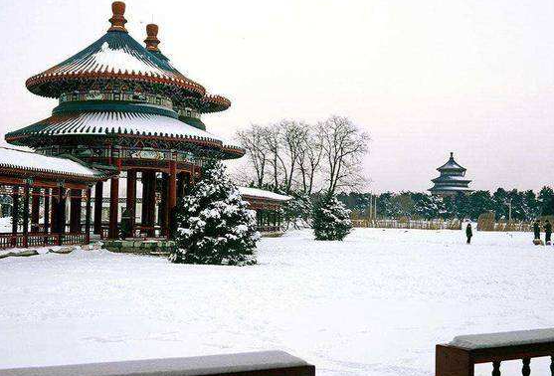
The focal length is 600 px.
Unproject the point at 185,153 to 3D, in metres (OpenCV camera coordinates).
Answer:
(-3.91, -1.47, 25.70)

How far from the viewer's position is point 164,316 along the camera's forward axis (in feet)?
31.5

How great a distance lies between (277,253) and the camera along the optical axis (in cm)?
2524

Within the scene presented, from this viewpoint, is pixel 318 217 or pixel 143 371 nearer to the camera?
pixel 143 371

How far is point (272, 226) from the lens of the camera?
44.2m

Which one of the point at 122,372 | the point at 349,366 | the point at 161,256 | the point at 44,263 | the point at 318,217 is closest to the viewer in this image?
the point at 122,372

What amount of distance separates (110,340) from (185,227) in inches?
479

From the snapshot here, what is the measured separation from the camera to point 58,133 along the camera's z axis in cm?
2319

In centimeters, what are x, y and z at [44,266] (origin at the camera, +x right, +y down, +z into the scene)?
(-655, 220, 1696)

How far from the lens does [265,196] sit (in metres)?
38.8

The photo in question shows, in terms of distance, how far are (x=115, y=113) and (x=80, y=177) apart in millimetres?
4231

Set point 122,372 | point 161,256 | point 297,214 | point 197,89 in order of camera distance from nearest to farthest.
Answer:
point 122,372 → point 161,256 → point 197,89 → point 297,214

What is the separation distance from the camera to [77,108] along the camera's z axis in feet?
83.2

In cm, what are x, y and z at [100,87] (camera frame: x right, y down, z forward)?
(-749, -429, 2563)

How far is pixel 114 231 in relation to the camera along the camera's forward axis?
78.7 feet

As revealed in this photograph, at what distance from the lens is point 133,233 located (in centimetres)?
2469

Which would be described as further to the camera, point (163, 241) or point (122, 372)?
point (163, 241)

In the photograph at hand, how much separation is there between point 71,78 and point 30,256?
8.81 metres

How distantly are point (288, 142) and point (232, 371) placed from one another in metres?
61.7

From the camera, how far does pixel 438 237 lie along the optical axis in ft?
149

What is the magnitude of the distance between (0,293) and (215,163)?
10108 millimetres

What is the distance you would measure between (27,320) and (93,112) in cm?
1720

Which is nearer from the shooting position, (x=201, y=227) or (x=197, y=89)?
(x=201, y=227)
